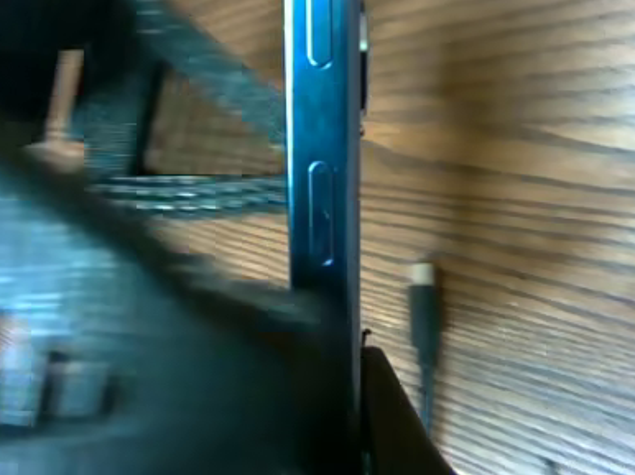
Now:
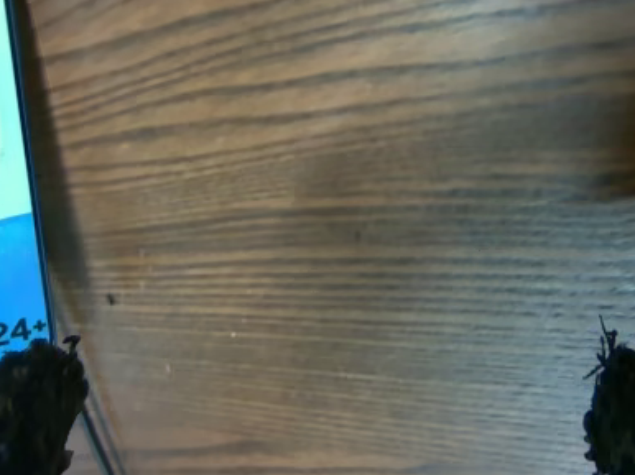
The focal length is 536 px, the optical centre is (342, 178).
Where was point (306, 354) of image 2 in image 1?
out of view
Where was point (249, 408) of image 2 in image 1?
out of view
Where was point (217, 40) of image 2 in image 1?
out of view
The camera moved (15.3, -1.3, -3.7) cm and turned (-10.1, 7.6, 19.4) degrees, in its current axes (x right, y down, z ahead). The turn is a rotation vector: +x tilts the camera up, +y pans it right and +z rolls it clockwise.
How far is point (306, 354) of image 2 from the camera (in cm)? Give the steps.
Same point in image 1: out of view, so can't triangulate
Estimated depth ≈ 18.1 cm
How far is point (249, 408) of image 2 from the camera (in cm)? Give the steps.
Same point in image 1: out of view, so can't triangulate
Estimated depth ≈ 20.1 cm
